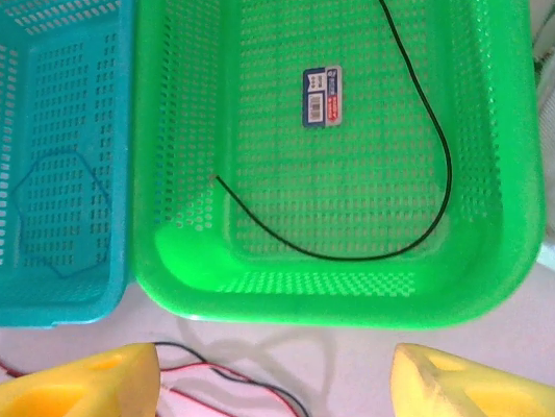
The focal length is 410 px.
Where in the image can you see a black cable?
(448, 163)

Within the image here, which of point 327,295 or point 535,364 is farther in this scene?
point 535,364

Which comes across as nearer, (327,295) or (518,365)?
(327,295)

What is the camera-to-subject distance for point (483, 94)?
0.263m

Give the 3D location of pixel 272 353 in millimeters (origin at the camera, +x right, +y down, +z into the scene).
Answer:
(-5, 124, 345)

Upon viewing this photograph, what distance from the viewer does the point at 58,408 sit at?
0.235 feet

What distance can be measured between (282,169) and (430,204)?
127 millimetres

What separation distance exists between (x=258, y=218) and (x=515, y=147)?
0.207 m

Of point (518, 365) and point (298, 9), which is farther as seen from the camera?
point (298, 9)

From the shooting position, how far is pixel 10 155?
45.5 cm

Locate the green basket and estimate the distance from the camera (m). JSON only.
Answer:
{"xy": [522, 125], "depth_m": 0.224}

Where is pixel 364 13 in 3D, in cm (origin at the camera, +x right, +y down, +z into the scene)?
(7.7, -17.2, 36.4)

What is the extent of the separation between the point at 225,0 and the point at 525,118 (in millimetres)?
303

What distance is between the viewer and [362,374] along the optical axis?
32.1cm

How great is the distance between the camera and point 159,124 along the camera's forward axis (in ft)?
1.045

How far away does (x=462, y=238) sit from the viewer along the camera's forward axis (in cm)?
28.6

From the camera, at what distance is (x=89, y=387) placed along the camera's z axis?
6.9 cm

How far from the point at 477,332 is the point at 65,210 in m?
0.407

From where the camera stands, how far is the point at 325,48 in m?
0.370
